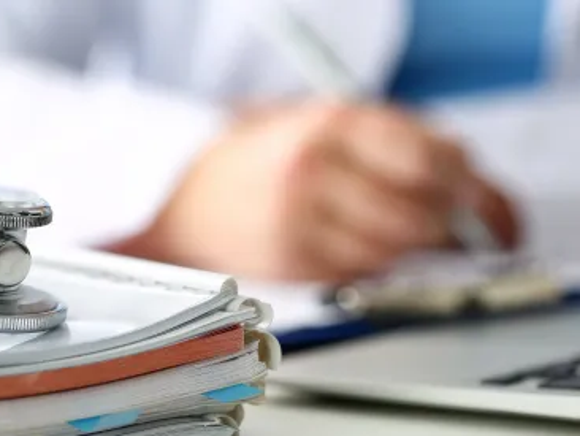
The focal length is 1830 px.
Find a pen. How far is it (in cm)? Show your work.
Location: (349, 86)
Edge pixels: (273, 16), (492, 251)
Size in the image = sqrt((492 - 273)**2 + (251 - 16)**2) = 321 px
Physical size ~ 13.4 cm
Distance = focal length * physical size / size in the image = 1830 * 13.4 / 321 = 76.4 cm
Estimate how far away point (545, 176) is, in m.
0.882
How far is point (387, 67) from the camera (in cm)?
89.0
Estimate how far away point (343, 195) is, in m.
0.665
